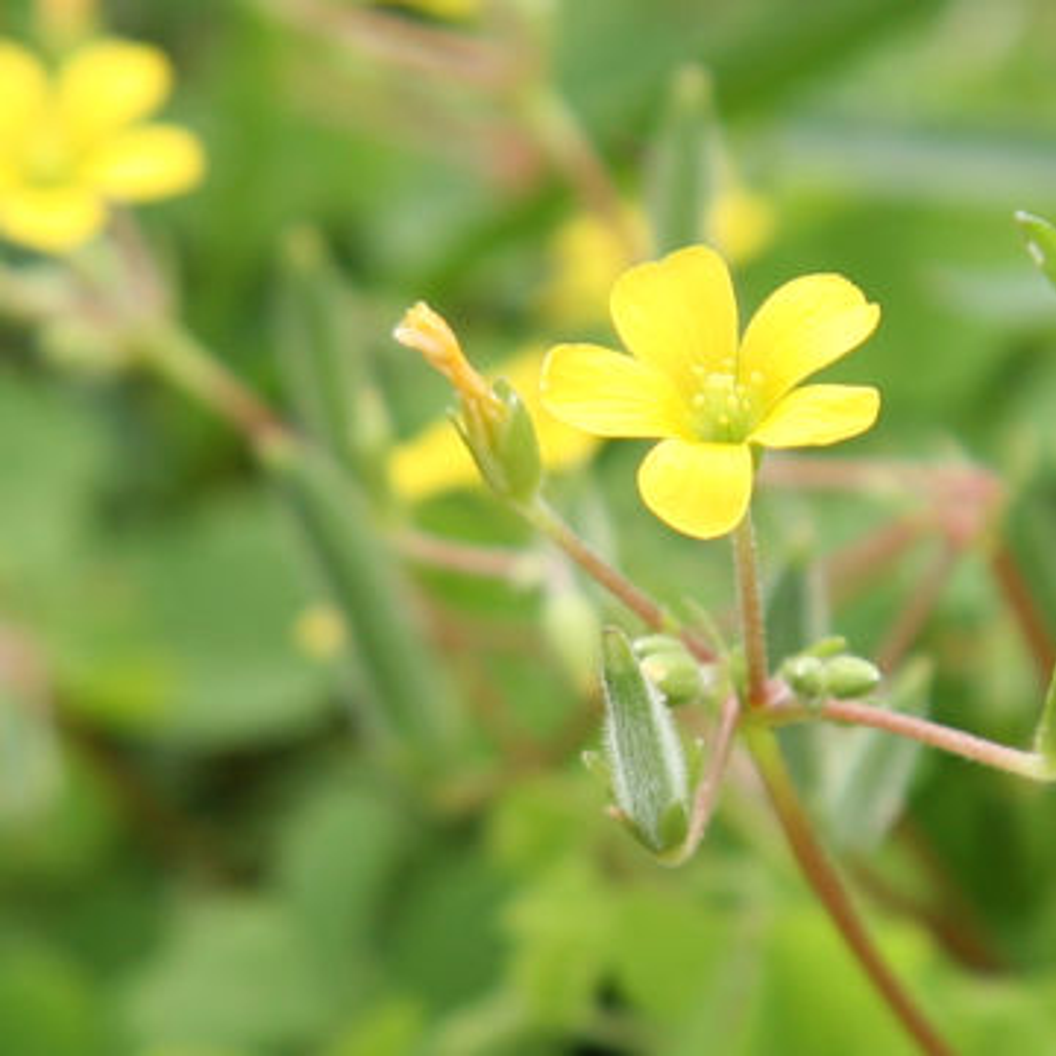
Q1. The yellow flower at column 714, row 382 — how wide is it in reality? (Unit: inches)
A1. 0.5 inches.

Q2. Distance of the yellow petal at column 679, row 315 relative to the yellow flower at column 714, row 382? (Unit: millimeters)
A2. 3 millimeters.

